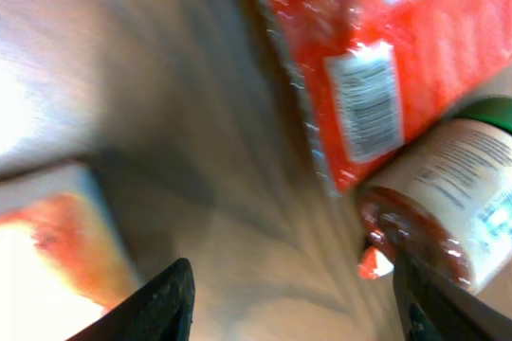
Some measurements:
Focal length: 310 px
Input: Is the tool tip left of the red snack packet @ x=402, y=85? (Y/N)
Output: Y
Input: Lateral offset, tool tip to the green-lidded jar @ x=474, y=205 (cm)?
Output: right by 7.5
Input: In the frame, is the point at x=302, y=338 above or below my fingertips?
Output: below
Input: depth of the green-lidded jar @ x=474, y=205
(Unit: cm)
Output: 12.3
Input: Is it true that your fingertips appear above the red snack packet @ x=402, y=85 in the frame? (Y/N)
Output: N
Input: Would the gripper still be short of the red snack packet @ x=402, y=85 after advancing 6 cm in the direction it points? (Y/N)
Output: N
